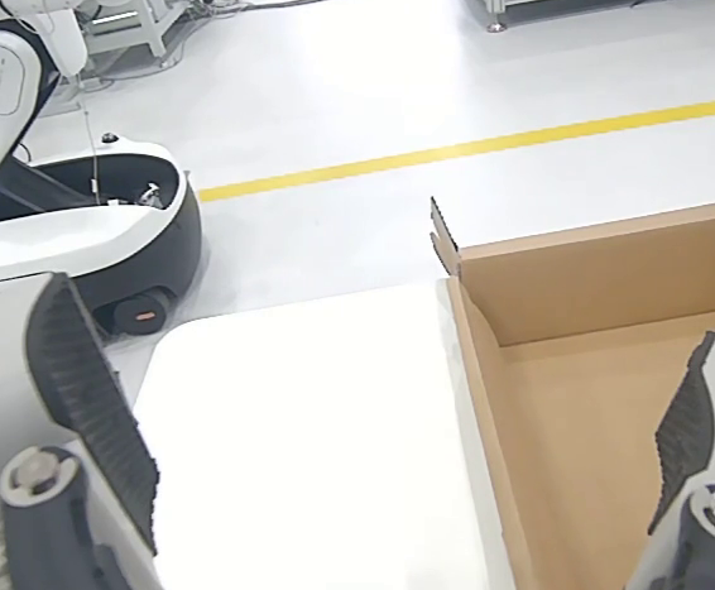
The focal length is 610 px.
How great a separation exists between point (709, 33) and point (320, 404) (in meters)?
2.69

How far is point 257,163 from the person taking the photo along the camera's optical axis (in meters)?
2.24

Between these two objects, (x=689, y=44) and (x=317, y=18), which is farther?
(x=317, y=18)

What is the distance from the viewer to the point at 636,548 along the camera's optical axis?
0.940 feet

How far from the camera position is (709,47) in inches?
89.52

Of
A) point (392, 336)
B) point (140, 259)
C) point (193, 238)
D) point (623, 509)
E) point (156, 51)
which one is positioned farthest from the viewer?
point (156, 51)

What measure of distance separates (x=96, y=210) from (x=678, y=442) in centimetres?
158.9

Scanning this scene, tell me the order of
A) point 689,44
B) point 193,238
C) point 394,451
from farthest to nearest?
point 689,44
point 193,238
point 394,451

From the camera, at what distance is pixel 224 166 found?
7.457 ft

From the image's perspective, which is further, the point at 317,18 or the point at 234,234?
the point at 317,18

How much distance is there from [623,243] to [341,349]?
0.684ft

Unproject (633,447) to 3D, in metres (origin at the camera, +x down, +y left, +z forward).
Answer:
(0.086, -0.155, 0.330)

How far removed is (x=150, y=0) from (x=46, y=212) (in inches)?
90.85

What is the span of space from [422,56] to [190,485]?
2.63m

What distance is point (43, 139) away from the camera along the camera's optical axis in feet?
7.77

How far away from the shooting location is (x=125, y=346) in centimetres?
156.6

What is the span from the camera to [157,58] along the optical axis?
3.46m

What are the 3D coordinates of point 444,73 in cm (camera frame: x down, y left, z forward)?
(-92.1, -36.1, 251.3)

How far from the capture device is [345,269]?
1.68 metres

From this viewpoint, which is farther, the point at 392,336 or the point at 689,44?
the point at 689,44

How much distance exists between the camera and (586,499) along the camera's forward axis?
313 millimetres

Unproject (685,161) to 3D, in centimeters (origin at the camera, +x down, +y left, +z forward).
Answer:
(-40.0, -97.8, 175.5)

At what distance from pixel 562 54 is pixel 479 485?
8.139 feet
